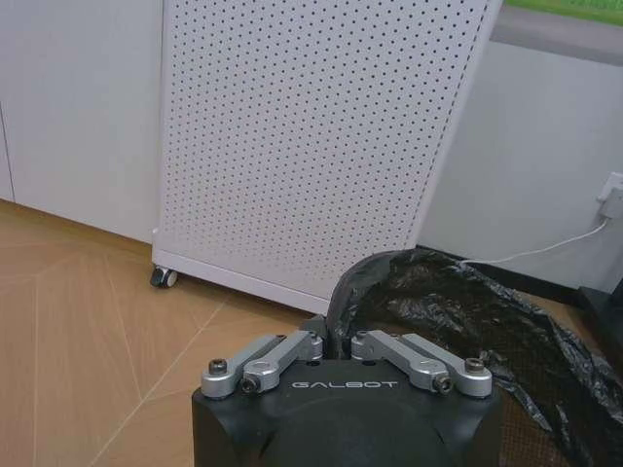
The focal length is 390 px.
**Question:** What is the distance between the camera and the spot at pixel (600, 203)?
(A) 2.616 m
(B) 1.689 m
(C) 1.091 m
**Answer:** (C)

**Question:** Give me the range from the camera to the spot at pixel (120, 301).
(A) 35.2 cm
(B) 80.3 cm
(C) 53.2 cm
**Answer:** (B)

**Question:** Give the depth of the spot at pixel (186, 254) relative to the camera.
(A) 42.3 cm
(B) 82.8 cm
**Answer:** (B)

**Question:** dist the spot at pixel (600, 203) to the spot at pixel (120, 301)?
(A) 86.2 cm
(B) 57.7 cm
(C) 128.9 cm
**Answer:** (C)

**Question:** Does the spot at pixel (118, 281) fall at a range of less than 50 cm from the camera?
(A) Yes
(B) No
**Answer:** (B)

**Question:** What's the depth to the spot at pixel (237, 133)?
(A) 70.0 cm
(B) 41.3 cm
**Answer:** (A)

